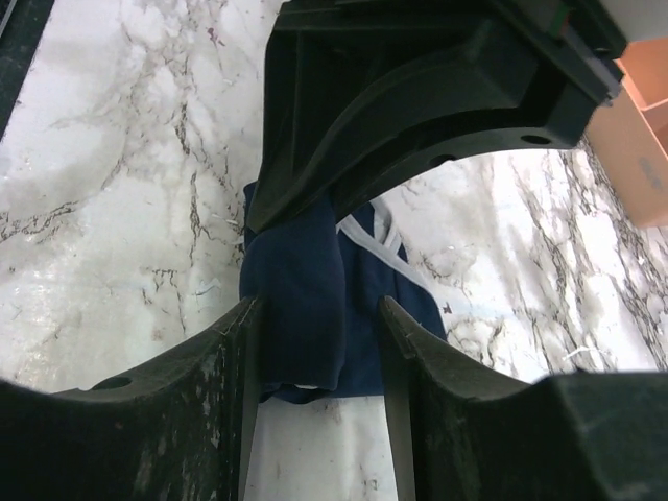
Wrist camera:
How far is the navy cloth at (320, 282) from the end of the gripper fingers?

0.9cm

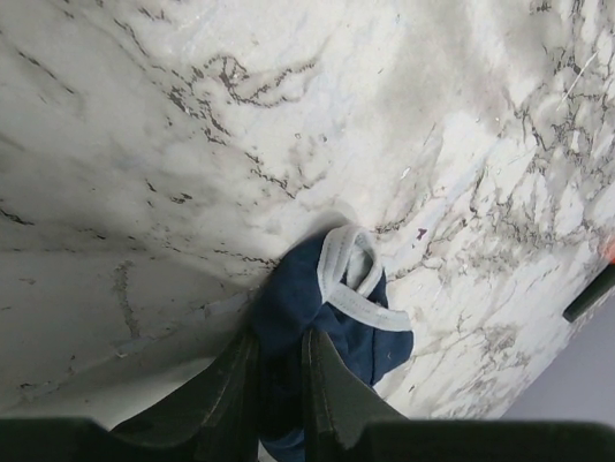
How far is the navy cloth at (290, 308) from the end of the gripper fingers?

1.5cm

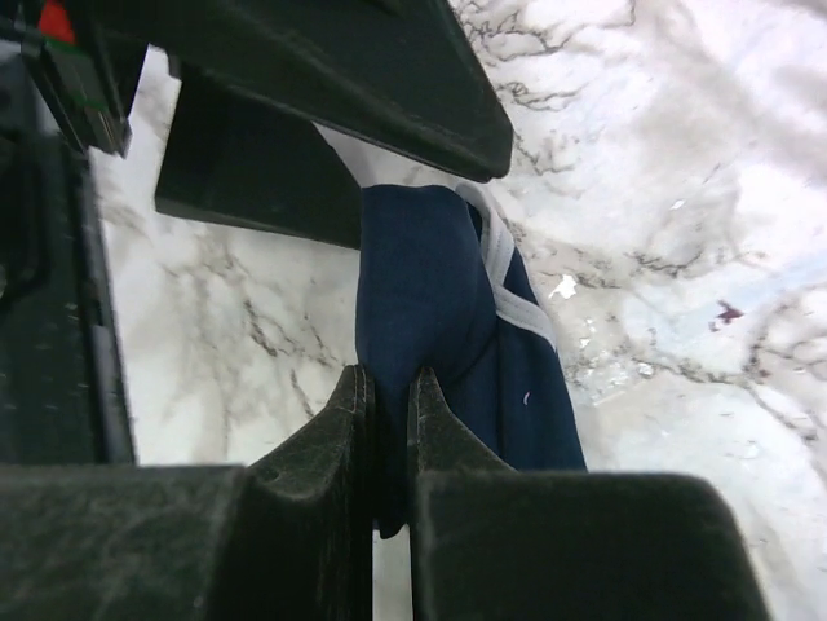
How far is the navy cloth at (427, 307) from the end of the gripper fingers?

2.8cm

